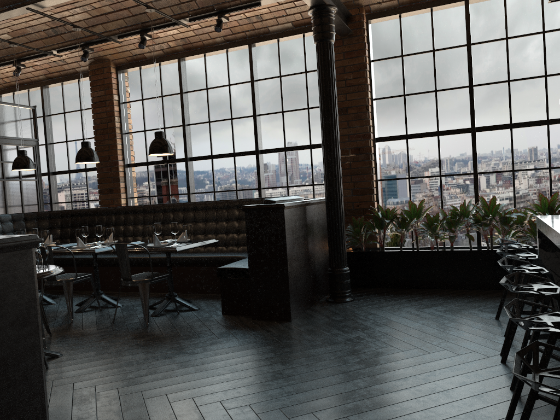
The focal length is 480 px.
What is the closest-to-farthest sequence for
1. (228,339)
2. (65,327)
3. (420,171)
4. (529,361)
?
(529,361), (228,339), (65,327), (420,171)

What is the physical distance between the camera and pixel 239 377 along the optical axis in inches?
133

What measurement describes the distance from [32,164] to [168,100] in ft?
7.54

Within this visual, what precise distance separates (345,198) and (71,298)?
11.6 feet

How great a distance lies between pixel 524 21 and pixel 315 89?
2651 mm

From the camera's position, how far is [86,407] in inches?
120

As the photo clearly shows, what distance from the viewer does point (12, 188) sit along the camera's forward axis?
819 centimetres

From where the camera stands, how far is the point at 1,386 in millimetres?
1928

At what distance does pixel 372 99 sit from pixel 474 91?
49.2 inches

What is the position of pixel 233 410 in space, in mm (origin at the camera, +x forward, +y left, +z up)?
(2853, 275, -1182)

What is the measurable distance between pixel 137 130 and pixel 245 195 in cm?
224

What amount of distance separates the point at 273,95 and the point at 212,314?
11.0 feet

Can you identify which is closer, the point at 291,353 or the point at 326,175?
the point at 291,353

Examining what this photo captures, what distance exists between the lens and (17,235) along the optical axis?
81.4 inches

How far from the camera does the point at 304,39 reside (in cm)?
676

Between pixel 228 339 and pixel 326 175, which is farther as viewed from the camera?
pixel 326 175

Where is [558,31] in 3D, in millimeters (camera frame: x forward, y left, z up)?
(5577, -3204, 2047)

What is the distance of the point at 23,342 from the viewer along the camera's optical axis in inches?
79.8

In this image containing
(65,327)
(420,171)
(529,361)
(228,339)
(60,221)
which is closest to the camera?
(529,361)

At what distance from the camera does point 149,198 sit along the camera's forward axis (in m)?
7.96

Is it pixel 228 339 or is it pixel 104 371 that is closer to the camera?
pixel 104 371

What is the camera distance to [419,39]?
6174 mm

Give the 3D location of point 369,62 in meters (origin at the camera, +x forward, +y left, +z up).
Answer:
(6.35, -1.18, 1.94)
